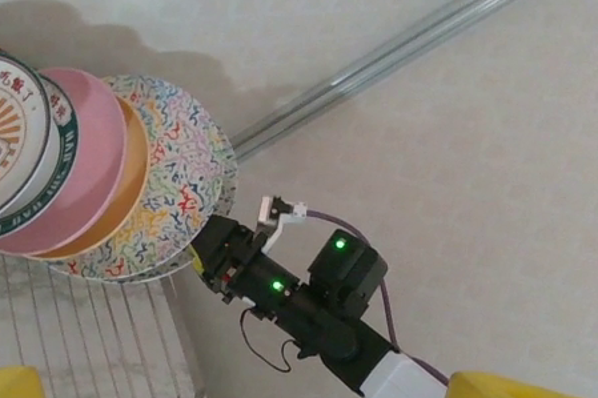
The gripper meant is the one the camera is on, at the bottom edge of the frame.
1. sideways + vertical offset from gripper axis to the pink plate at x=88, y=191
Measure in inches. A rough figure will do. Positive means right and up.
[-6, -5]
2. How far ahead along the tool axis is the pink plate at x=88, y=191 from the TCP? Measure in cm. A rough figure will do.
37
